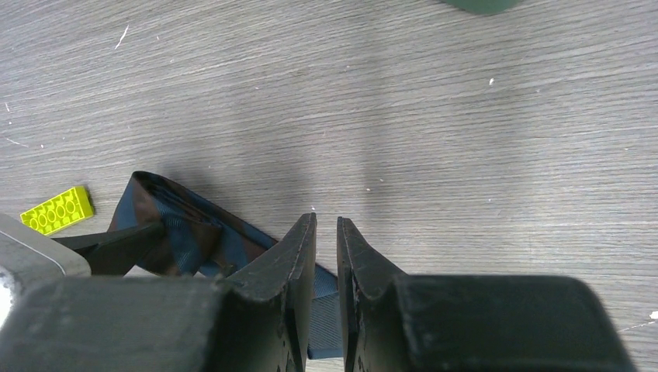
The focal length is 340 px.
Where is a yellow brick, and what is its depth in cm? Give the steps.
Pixel: (67, 208)
Edges: (50, 199), (64, 228)
Apparent size = sqrt((64 - 50)^2 + (228 - 199)^2) = 32 px
Real size: about 3.3 cm
Distance = focal length * real size / apparent size = 340 * 3.3 / 32 = 35.1 cm
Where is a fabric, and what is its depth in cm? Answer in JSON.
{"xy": [211, 243], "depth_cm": 26.9}
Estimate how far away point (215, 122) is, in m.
0.276
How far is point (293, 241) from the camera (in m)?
0.111
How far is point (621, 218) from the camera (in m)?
0.189
